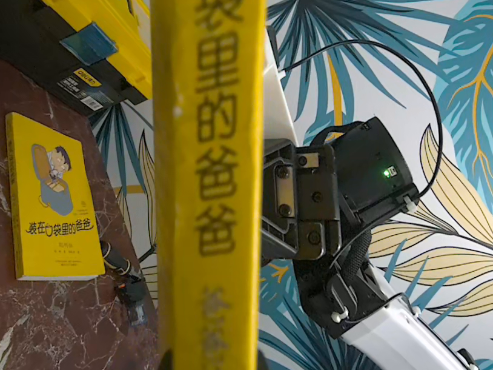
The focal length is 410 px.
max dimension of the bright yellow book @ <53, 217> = 21 centimeters.
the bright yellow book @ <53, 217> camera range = 56 centimeters.
